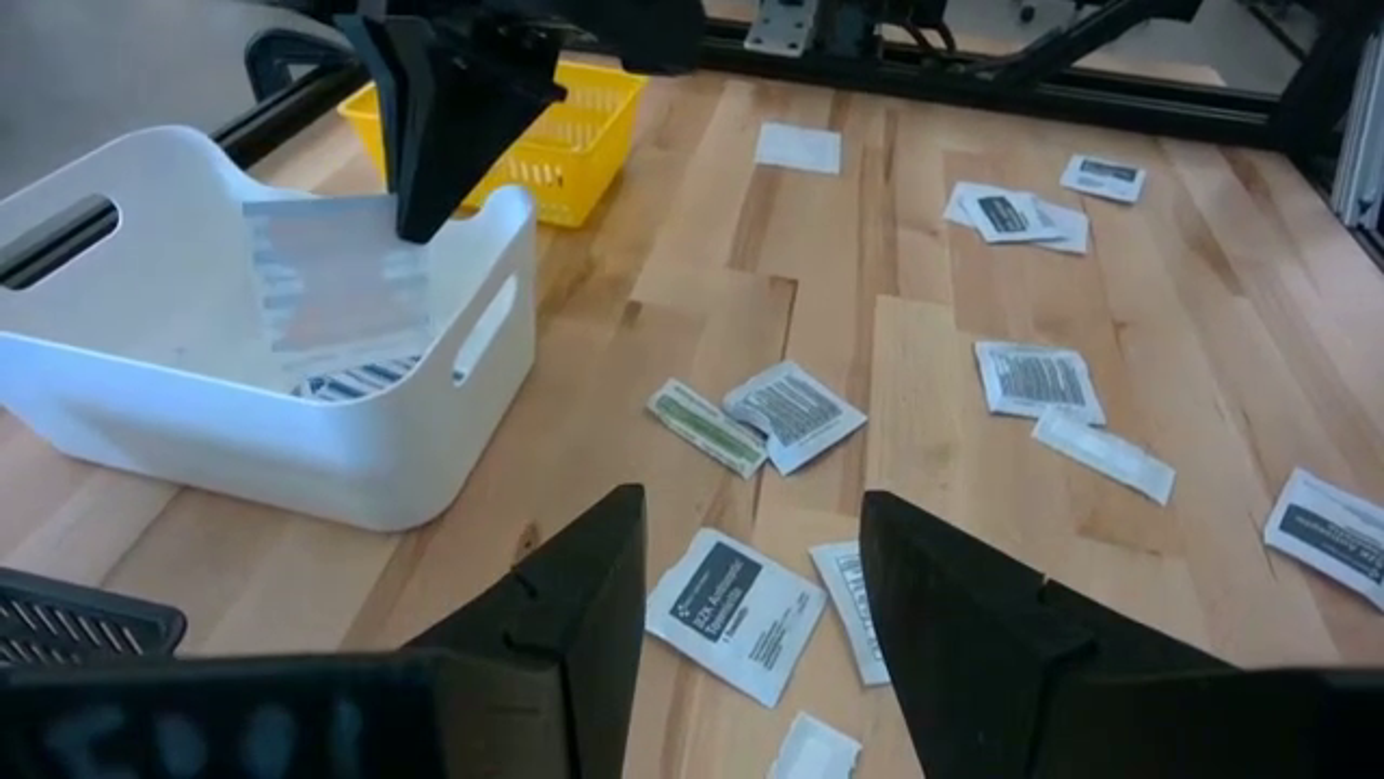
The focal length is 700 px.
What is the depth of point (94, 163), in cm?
29.5
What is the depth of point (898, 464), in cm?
30.7
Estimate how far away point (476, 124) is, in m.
0.251
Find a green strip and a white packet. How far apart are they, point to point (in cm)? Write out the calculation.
Green strip: pixel (664, 403), depth ≈ 32.4 cm
White packet: pixel (732, 609), depth ≈ 25.4 cm
Difference across the image ≈ 7.9 cm
Depth difference = 32.4 − 25.4 = 7.0 cm
Total distance = √(difference across the image² + depth difference²) = √(7.9² + 7.0²) = 10.6 cm
